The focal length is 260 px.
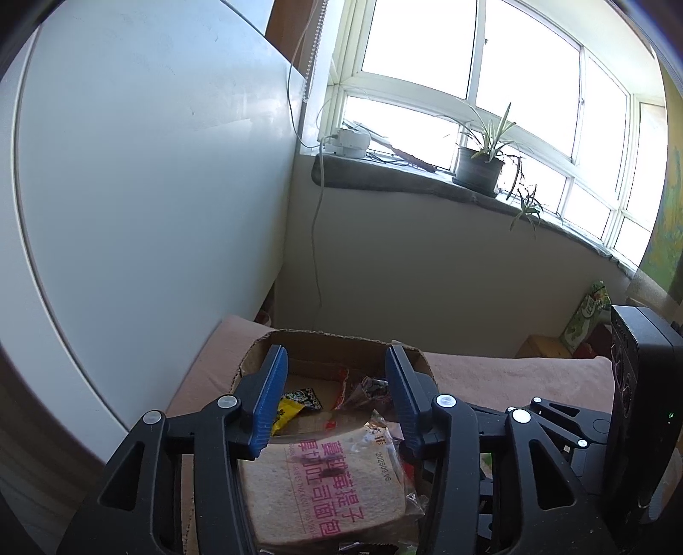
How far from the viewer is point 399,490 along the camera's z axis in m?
0.127

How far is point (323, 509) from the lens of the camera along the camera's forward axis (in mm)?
117

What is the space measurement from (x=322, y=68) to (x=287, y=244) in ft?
1.796

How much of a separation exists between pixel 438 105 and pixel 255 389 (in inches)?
58.32

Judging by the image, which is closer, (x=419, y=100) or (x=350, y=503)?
(x=350, y=503)

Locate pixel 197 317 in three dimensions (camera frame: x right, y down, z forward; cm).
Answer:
(-16.4, 3.9, 27.8)

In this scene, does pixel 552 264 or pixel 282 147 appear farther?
pixel 552 264

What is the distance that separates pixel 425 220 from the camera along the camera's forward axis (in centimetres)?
64.4

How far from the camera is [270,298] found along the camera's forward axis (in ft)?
2.562

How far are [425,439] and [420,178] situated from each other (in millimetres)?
645

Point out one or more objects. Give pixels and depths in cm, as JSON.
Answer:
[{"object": "potted plant", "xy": [478, 169], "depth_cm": 60.0}, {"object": "white cabinet", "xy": [149, 170], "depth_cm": 14.6}]

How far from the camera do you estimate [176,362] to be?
0.234 meters

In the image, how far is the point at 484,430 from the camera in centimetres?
6.6

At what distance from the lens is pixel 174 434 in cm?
6.3

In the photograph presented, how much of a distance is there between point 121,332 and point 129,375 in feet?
0.129

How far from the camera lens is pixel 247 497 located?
0.392 feet

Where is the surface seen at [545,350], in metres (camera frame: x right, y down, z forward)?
(0.810, 0.256, 0.755)

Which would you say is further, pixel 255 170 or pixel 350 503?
pixel 255 170
